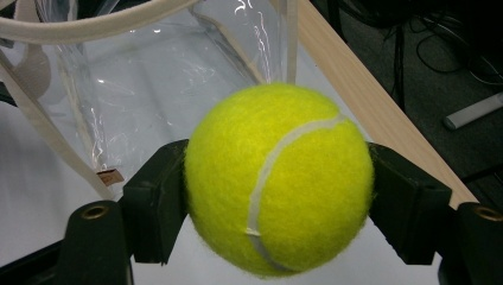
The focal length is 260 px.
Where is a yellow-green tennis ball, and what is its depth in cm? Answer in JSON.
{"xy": [280, 170], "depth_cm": 7.0}
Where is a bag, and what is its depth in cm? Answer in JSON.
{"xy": [115, 77], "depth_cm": 36.7}
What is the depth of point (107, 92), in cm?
35.5
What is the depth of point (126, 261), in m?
0.051
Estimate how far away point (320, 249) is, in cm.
7.4
